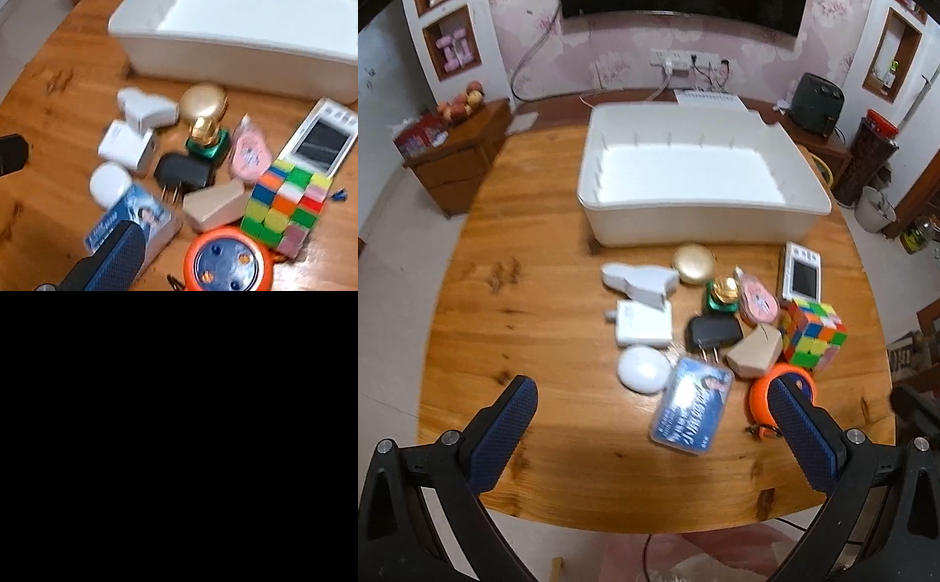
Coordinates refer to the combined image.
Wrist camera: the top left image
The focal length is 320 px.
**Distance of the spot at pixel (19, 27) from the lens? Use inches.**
Roughly 76.0 in from the viewpoint.

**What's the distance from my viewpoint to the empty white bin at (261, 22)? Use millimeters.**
That's 421 mm.

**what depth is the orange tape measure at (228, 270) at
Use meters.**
I'd estimate 0.245 m.

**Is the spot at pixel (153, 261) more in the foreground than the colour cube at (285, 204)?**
no

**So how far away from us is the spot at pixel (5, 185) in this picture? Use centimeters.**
I'd estimate 39.6 cm.

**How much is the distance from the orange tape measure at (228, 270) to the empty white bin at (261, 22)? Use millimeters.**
~336 mm

